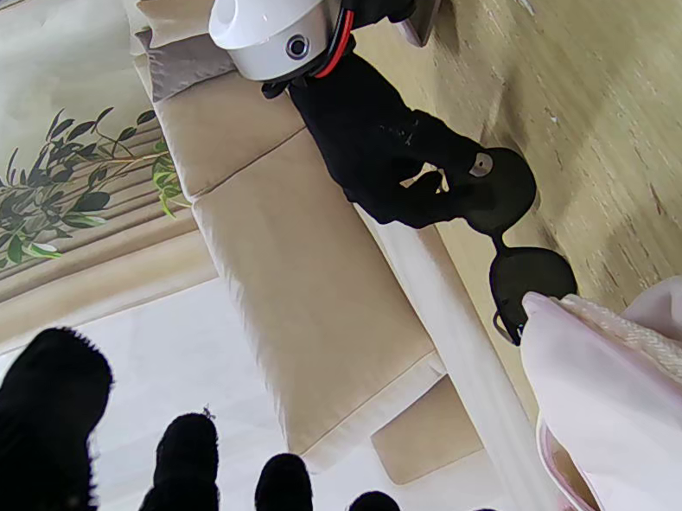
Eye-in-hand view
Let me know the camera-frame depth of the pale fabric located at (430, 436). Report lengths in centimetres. I'd say 54.7 centimetres.
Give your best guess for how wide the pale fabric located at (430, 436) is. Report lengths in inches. I'd say 2.9 inches.
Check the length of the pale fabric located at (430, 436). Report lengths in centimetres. It measures roughly 11.4 centimetres.
